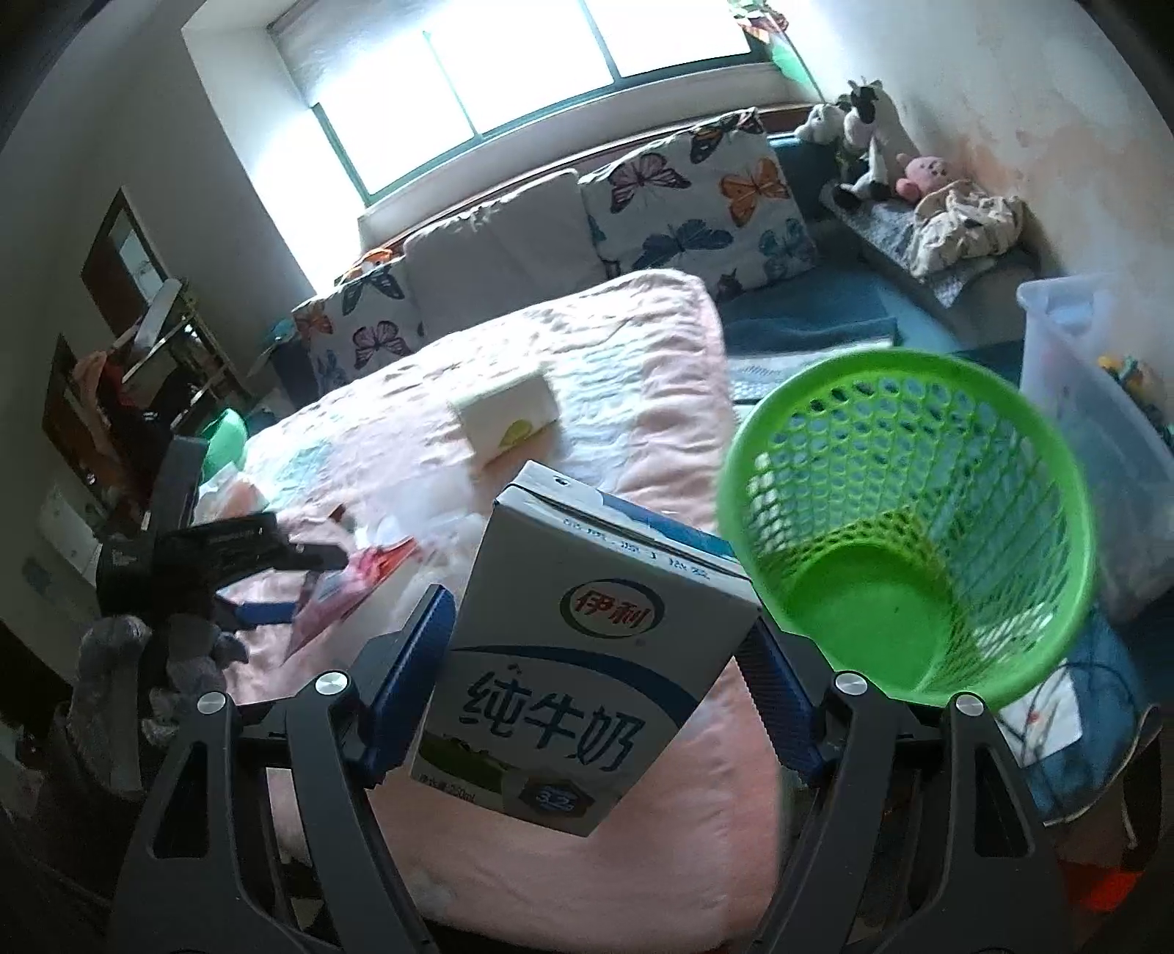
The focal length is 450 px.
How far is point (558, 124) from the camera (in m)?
1.49
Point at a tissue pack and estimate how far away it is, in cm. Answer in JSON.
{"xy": [507, 419], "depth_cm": 36.7}
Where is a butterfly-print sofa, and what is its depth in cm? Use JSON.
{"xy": [690, 199], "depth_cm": 98.9}
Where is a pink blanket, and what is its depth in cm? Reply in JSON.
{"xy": [588, 368], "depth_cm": 45.6}
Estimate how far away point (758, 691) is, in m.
0.09
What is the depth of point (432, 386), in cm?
57.4
